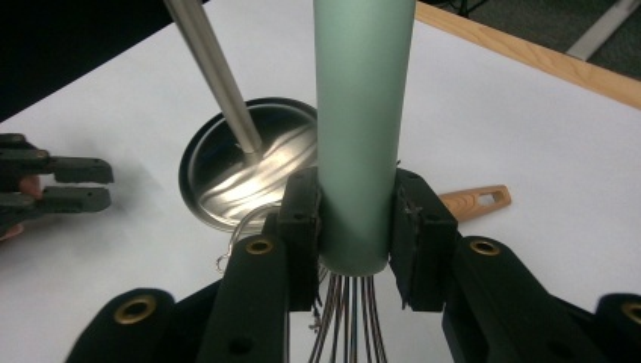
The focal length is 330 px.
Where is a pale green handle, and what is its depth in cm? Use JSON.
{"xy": [363, 26], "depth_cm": 7.2}
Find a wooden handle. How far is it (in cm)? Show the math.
Pixel: (470, 203)
Endpoints: (474, 189), (479, 215)
Size in pixels = sqrt((479 - 474)^2 + (215 - 189)^2) = 26 px
Actual size: about 1.9 cm
Depth = focal length * actual size / size in pixels = 330 * 1.9 / 26 = 24.1 cm
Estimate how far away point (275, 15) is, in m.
0.42
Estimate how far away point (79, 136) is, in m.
0.34
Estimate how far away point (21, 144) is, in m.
0.24
